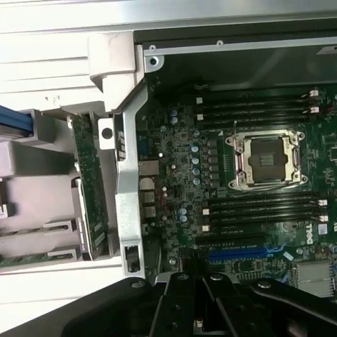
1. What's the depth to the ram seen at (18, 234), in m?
0.356 metres
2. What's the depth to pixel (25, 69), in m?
0.380 metres
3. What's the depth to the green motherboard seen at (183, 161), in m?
0.354 metres
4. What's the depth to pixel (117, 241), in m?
0.356 metres
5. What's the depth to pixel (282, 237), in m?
0.354 metres
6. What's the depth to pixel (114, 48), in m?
0.205 metres
